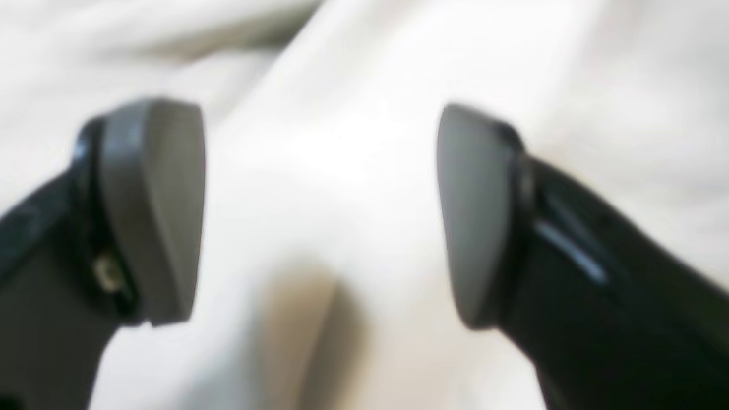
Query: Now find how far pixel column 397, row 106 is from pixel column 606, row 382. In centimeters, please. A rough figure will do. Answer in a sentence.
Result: As the crow flies, pixel column 606, row 382 to pixel column 397, row 106 is 15 cm.
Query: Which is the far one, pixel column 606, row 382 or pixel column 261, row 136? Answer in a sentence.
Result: Between pixel column 606, row 382 and pixel column 261, row 136, the greater distance from the camera belongs to pixel column 261, row 136.
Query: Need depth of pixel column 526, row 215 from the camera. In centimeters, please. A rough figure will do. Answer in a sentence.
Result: Looking through the camera, pixel column 526, row 215 is about 8 cm away.
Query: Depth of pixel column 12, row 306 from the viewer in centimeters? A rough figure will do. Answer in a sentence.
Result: The z-distance from the camera to pixel column 12, row 306 is 6 cm.
